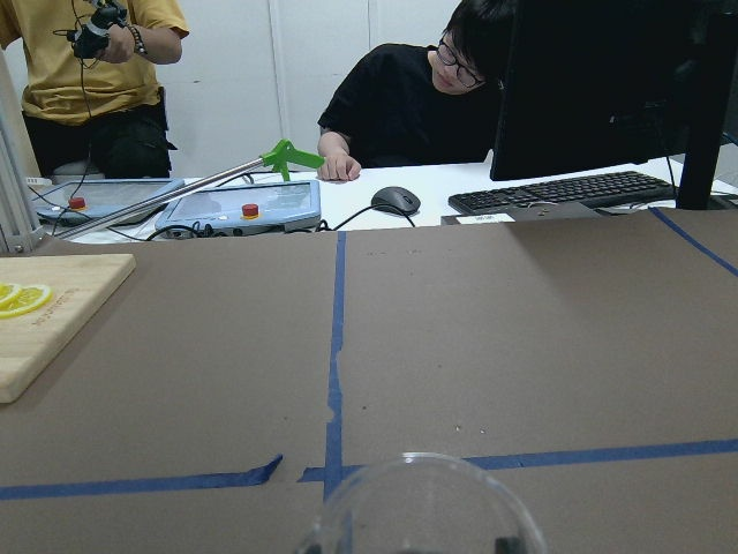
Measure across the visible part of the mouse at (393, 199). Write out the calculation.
Physical size ≈ 9.3 cm
Endpoints: (373, 198), (420, 202)
Size in the image = √((420 − 373)² + (202 − 198)²) = 47 px
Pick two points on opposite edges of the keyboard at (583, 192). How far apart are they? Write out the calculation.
Physical size ≈ 43.8 cm
Endpoints: (454, 207), (667, 183)
Size in the image = √((667 − 454)² + (207 − 183)²) = 214 px
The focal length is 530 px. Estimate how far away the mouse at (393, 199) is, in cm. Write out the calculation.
Depth = focal length × physical size ÷ size in the image = 530 × 9.3 ÷ 47 = 104.9 cm
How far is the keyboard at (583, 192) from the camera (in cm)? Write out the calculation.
Depth = focal length × physical size ÷ size in the image = 530 × 43.8 ÷ 214 = 108.5 cm
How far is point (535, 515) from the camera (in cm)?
29.0
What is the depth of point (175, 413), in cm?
37.7
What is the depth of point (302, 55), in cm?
233.3
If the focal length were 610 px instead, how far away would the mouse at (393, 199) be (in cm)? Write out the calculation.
Depth = focal length × physical size ÷ size in the image = 610 × 9.3 ÷ 47 = 120.7 cm
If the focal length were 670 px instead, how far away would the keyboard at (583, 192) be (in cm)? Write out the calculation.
Depth = focal length × physical size ÷ size in the image = 670 × 43.8 ÷ 214 = 137.1 cm
